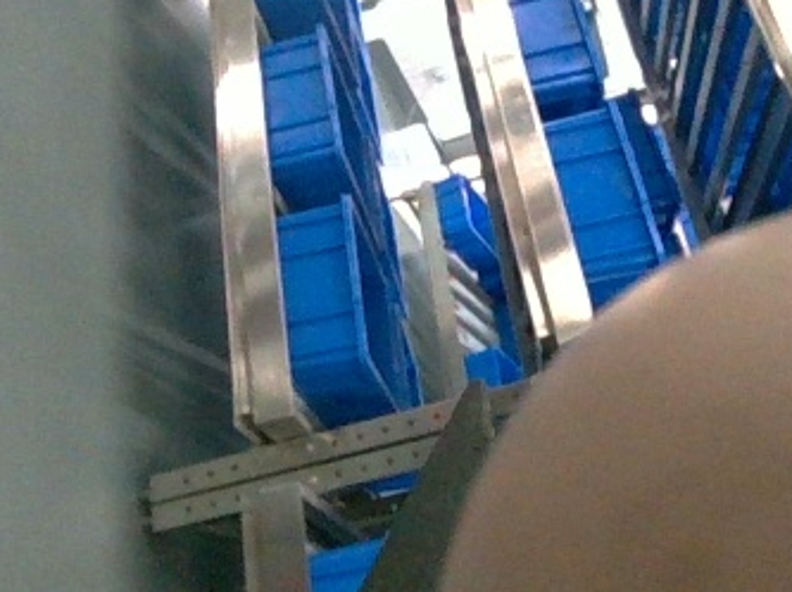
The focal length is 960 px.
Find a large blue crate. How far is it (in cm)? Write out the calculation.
Location: (560, 46)
Edge pixels: (522, 45), (591, 26)
Apparent size = √((591 − 522)² + (45 − 26)²) = 72 px
Real size ≈ 13.6 cm
Distance = focal length × real size / apparent size = 960 × 13.6 / 72 = 181.3 cm
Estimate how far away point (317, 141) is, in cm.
188.0
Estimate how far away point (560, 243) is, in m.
1.606
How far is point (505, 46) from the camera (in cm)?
180.9
